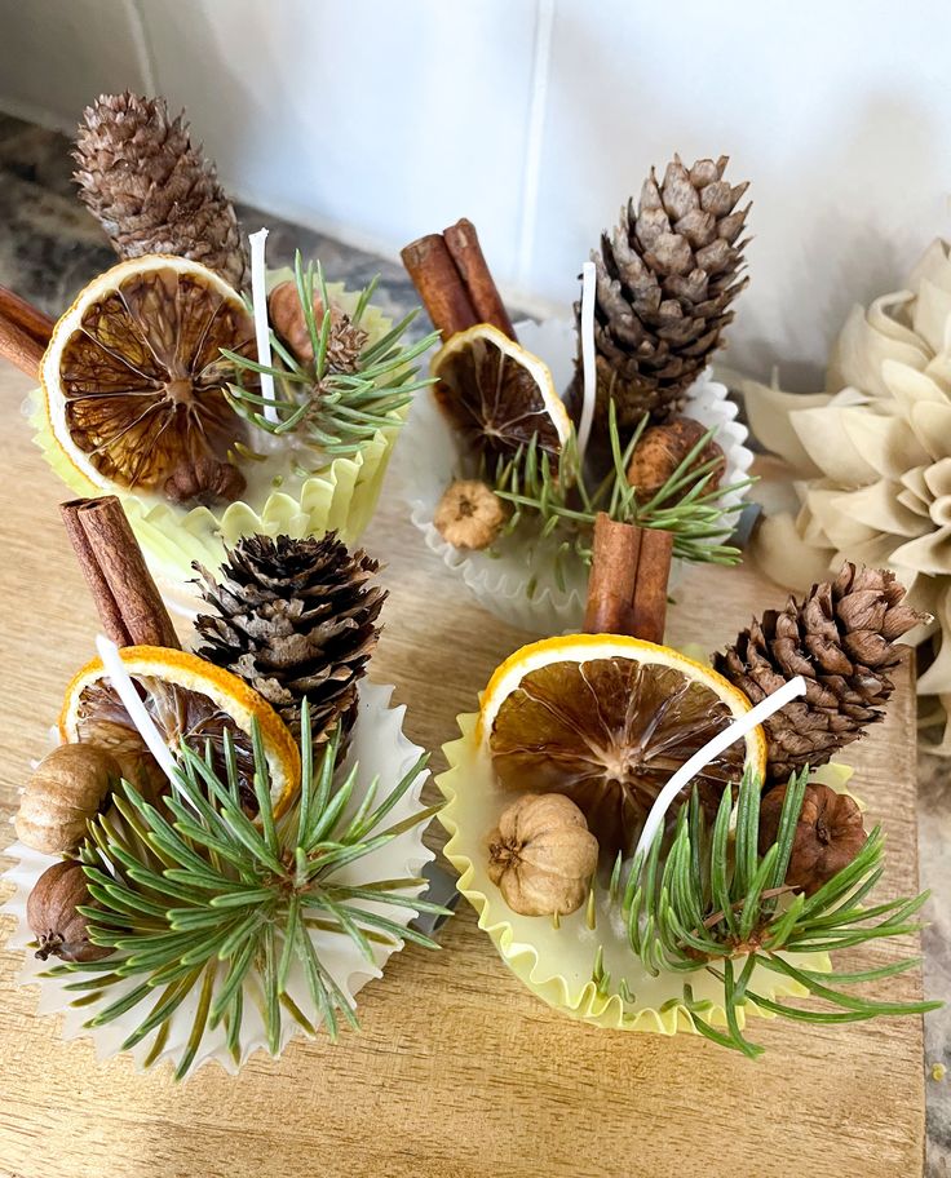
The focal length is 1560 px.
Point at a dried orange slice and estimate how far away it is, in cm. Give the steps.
Location: (610, 727)
Edges: (481, 712), (765, 743)
Size in pixels = sqrt((765 - 481)^2 + (743 - 712)^2) = 286 px
Real size: about 4.8 cm
Depth = focal length * real size / size in pixels = 1560 * 4.8 / 286 = 26.2 cm
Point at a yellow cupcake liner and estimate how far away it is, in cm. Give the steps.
Location: (575, 938)
Edges: (439, 818), (742, 1023)
Size in pixels = sqrt((742 - 439)^2 + (1023 - 818)^2) = 366 px
Real size: about 6.0 cm
Depth = focal length * real size / size in pixels = 1560 * 6.0 / 366 = 25.6 cm
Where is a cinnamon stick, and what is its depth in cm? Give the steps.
Location: (118, 574)
Edges: (80, 499), (153, 645)
Size in pixels = sqrt((153 - 80)^2 + (645 - 499)^2) = 163 px
Real size: about 2.7 cm
Depth = focal length * real size / size in pixels = 1560 * 2.7 / 163 = 25.8 cm
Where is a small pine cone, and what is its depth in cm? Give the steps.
Location: (666, 291)
Edges: (622, 428), (707, 159)
Size in pixels = sqrt((707 - 622)^2 + (428 - 159)^2) = 282 px
Real size: about 5.3 cm
Depth = focal length * real size / size in pixels = 1560 * 5.3 / 282 = 29.3 cm
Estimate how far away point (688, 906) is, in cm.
24.1
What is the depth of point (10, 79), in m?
0.40
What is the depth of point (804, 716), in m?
0.26
